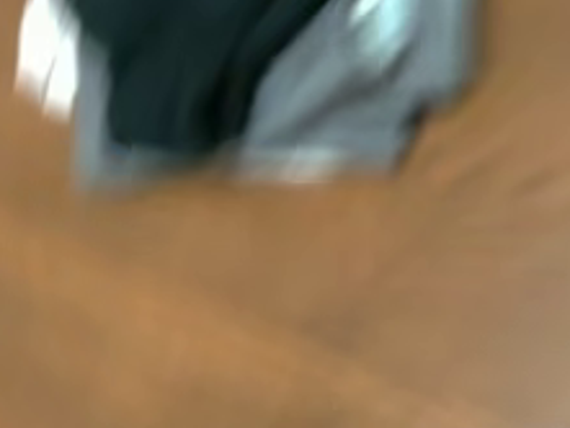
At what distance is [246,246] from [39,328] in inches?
7.10

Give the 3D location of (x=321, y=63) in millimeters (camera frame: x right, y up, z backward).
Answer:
(18, 72, -408)

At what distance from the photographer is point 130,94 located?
1.578ft

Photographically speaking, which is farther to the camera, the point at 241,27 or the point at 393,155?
the point at 393,155

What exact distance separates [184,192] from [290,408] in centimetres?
16.0

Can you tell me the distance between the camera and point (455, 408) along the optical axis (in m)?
0.40

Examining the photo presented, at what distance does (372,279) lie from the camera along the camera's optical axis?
0.44 meters

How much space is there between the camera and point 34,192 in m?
0.62

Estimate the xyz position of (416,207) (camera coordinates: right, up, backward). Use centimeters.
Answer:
(6.9, 0.3, -43.7)

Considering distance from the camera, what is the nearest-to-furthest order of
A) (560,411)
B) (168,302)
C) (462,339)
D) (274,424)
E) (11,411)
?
(560,411)
(462,339)
(274,424)
(168,302)
(11,411)

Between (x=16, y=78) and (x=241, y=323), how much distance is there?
312 millimetres

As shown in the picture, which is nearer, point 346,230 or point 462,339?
point 462,339

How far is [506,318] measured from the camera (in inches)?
15.50

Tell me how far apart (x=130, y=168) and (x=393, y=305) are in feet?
0.61

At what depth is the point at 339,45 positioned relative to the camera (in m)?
0.40

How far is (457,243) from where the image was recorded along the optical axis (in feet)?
1.37

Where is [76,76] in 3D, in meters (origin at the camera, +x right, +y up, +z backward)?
(-0.143, 0.094, -0.582)

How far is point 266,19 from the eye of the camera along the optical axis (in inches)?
16.42

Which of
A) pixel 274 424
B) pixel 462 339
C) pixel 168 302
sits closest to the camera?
pixel 462 339

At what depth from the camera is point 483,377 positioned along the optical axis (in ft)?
1.29

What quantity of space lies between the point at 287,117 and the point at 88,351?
0.22 m

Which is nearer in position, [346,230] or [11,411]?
[346,230]
